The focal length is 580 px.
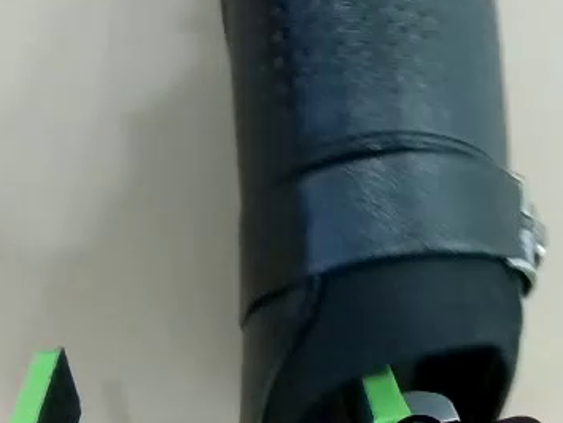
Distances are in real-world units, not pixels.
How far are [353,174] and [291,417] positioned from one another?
0.173 ft

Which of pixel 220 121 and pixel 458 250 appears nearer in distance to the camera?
pixel 458 250

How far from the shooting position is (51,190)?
18.0 cm

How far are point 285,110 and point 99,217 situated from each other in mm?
88

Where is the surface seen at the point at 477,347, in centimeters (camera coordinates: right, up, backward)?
(4.2, -2.9, -11.6)

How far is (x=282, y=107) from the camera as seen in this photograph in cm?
13.1

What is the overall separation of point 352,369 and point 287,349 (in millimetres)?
14

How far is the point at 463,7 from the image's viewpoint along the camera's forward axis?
0.441 ft

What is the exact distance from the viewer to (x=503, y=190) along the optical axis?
12.4cm

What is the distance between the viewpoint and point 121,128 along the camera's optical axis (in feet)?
0.585

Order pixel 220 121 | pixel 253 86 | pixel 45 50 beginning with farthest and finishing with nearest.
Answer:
pixel 220 121, pixel 45 50, pixel 253 86

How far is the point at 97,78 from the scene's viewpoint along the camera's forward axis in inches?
6.75

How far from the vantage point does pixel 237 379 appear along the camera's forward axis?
22.1 cm

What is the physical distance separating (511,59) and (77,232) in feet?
0.555

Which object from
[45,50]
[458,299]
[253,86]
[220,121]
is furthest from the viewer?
[220,121]

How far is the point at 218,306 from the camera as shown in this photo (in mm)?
208

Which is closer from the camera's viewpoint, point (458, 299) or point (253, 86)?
point (458, 299)

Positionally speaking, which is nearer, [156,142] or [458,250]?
[458,250]

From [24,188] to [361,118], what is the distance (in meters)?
0.117

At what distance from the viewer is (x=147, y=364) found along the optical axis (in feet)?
0.689

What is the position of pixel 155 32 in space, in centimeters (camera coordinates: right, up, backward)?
(-3.8, 5.6, -17.1)

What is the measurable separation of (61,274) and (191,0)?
0.103 meters

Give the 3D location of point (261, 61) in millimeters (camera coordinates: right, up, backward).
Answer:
(-4, 36, -137)
